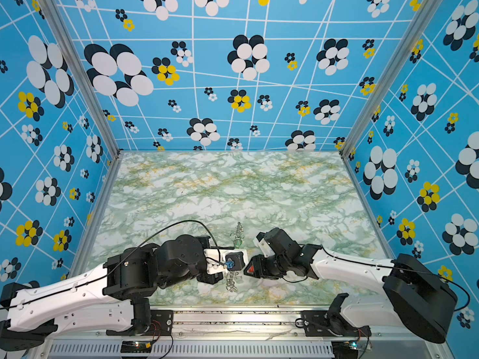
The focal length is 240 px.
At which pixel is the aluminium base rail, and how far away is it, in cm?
(212, 332), 73.7 cm
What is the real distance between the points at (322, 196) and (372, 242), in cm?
24.8
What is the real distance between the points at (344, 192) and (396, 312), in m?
0.678
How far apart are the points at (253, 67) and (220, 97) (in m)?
0.181
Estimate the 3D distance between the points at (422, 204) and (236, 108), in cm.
77.3
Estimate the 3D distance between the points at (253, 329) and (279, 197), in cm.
51.2
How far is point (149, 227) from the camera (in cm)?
96.3
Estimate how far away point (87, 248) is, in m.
0.930
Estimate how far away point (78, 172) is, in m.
0.963
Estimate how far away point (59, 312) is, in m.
0.427
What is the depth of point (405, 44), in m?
0.829
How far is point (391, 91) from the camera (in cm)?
93.8
